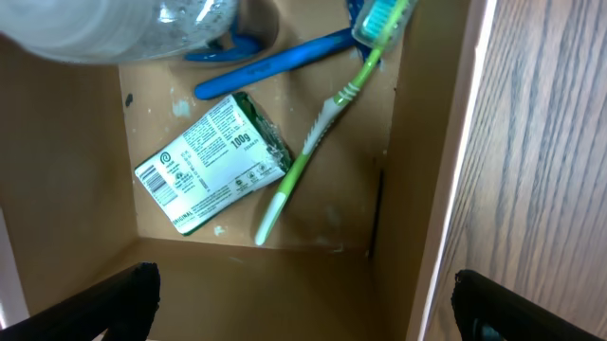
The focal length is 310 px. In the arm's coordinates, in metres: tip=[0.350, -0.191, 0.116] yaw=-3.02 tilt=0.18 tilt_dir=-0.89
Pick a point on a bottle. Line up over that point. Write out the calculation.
Bottle: pixel (79, 31)
Spot straight below the gripper: (320, 166)
Gap right in the image ~ -0.060 m
Gap up in the image ~ 0.072 m
Image right, in the arm's axes = (cos(yaw), sin(yaw)) = (cos(-3.02), sin(-3.02)) = (-0.993, -0.121)
Image up, in the arm's axes = (-sin(yaw), cos(yaw)) = (0.121, -0.993)
Move = gap right * image right + gap up * image up = -0.060 * (-0.993, -0.121) + 0.072 * (0.121, -0.993) = (0.068, -0.064) m
Goal = tip + move = (0.350, -0.191) + (0.068, -0.064) = (0.418, -0.255) m
Distance to move = sqrt(0.068**2 + (-0.064)**2) = 0.093 m
Lined up before moving (within 0.02 m)? 0.093 >= 0.02, so no
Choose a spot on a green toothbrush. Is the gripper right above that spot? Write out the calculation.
Green toothbrush: pixel (376, 29)
Spot straight below the gripper: (320, 166)
Gap right in the image ~ 0.028 m
Gap up in the image ~ 0.084 m
Image right, in the arm's axes = (cos(yaw), sin(yaw)) = (cos(-3.02), sin(-3.02)) = (-0.993, -0.121)
Image up, in the arm's axes = (-sin(yaw), cos(yaw)) = (0.121, -0.993)
Move = gap right * image right + gap up * image up = 0.028 * (-0.993, -0.121) + 0.084 * (0.121, -0.993) = (-0.018, -0.087) m
Goal = tip + move = (0.350, -0.191) + (-0.018, -0.087) = (0.332, -0.278) m
Distance to move = sqrt((-0.018)**2 + (-0.087)**2) = 0.089 m
Lined up (within 0.02 m)? 0.089 >= 0.02, so no
